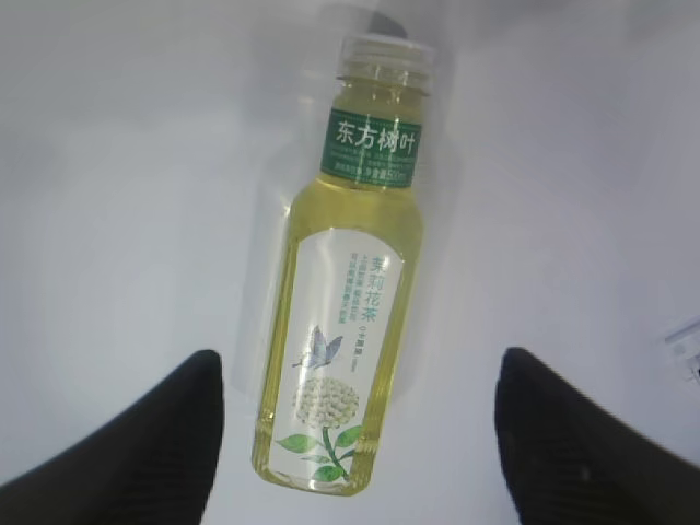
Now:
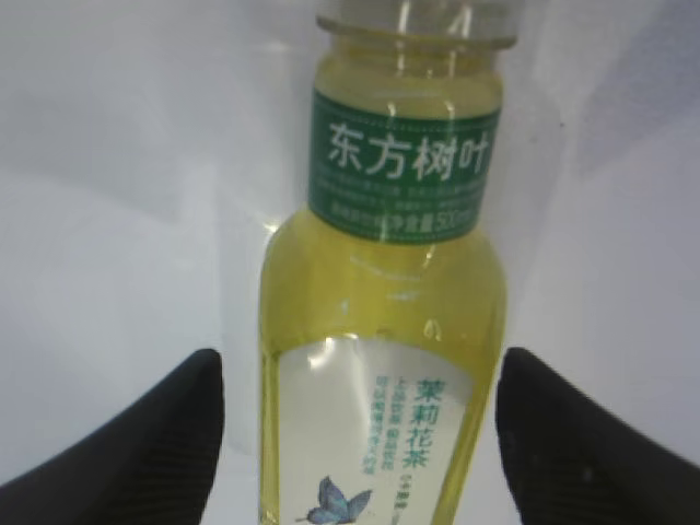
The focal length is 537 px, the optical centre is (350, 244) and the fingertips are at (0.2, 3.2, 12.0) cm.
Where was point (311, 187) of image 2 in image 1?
[324, 159]
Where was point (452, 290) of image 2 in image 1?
[394, 212]
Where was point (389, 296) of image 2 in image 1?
[360, 208]
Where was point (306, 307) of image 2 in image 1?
[317, 215]
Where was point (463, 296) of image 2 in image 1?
[399, 217]
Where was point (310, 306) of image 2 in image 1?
[319, 214]
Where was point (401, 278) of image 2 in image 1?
[367, 199]
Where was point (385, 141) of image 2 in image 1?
[365, 129]
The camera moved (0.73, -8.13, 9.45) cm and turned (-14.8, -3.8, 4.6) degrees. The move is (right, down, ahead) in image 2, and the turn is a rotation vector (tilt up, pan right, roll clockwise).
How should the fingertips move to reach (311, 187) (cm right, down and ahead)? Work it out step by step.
In image 1: (324, 159)
Lens distortion: small
With the camera's turn undone = (324, 159) rotated by (14.8, 3.8, -4.6) degrees = (346, 9)
Parallax in y = 9 - 187 = -178 px
Pixels from centre = 9 - 244 = -235 px
Depth = (focal length * move down - pixels from centre * move ahead) / parallax = (537 * (-8.13) - (-235) * 9.45) / (-178) = (-4365.81 - (-2220.75)) / (-178) = -2145.06 / (-178) = 12.1 cm
Right of the camera = (x - centre x) * depth / focal length = (311 - 350) * 12.1 / 537 = -0.9 cm
Down from the camera = (y - centre y) * depth / focal length = (187 - 244) * 12.1 / 537 = -1.3 cm
From the fingertips = (right, down, depth) - fingertips = (-0.9, -1.3, 12.1) - (0.2, 3.2, 12.0) = (-1.1, -4.5, 0.1) cm
Would closing now pinch that exact spot? no
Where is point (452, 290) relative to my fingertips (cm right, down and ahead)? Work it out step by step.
In image 1: (394, 212)
Lens distortion: small
With the camera's turn undone = (394, 212) rotated by (14.8, 3.8, -4.6) degrees = (425, 61)
Parallax in y = 61 - 290 = -229 px
Pixels from centre = 61 - 244 = -183 px
Depth = (focal length * move down - pixels from centre * move ahead) / parallax = (537 * (-8.13) - (-183) * 9.45) / (-229) = (-4365.81 - (-1729.35)) / (-229) = -2636.46 / (-229) = 11.5 cm
Right of the camera = (x - centre x) * depth / focal length = (452 - 350) * 11.5 / 537 = 2.2 cm
Down from the camera = (y - centre y) * depth / focal length = (290 - 244) * 11.5 / 537 = 1.0 cm
From the fingertips = (right, down, depth) - fingertips = (2.2, 1.0, 11.5) - (0.2, 3.2, 12.0) = (2.0, -2.2, -0.5) cm
Would closing now pinch that exact spot? no
